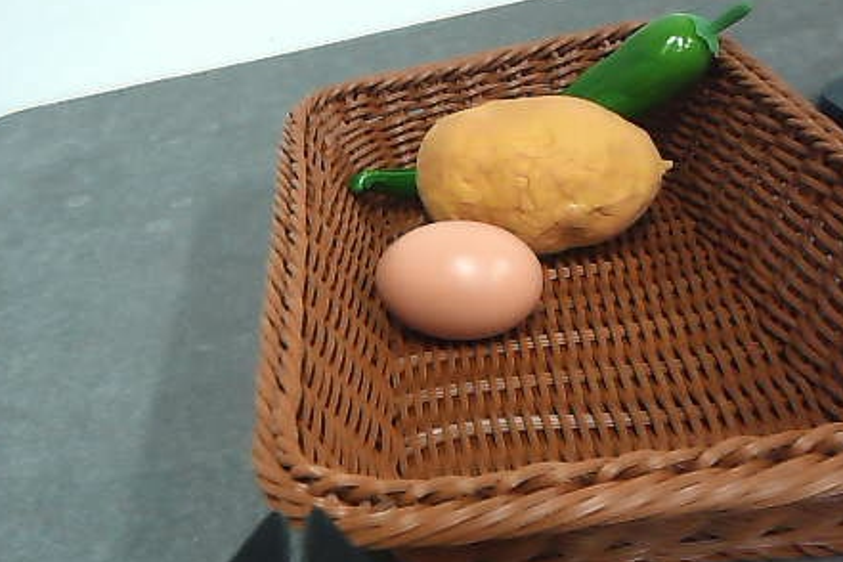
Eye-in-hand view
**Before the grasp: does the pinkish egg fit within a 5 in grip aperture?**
Yes

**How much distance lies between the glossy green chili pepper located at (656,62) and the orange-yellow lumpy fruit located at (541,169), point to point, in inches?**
3.3 in

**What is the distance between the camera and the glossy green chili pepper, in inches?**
14.1 in

